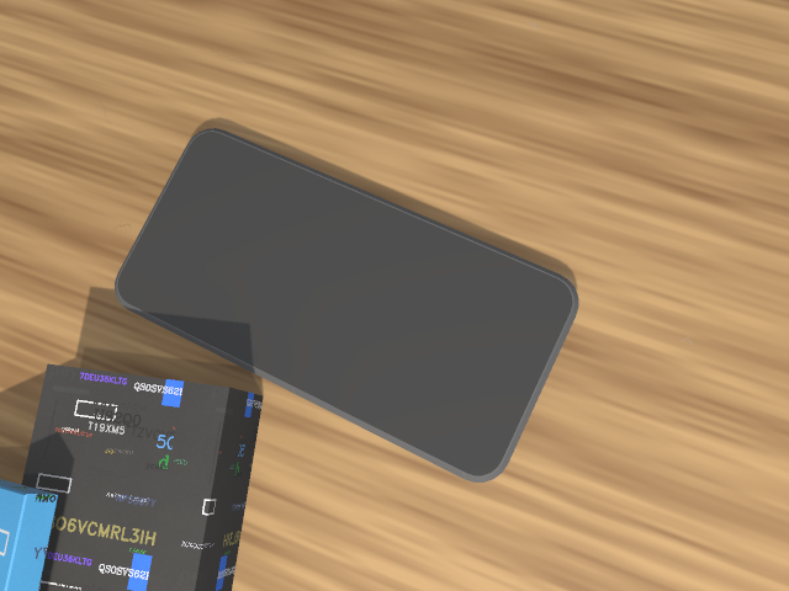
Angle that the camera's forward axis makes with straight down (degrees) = 14
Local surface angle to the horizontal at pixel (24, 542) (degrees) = 61
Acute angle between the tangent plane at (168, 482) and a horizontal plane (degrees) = 0
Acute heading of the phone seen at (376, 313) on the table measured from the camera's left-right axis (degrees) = 26
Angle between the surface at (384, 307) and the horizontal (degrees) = 0
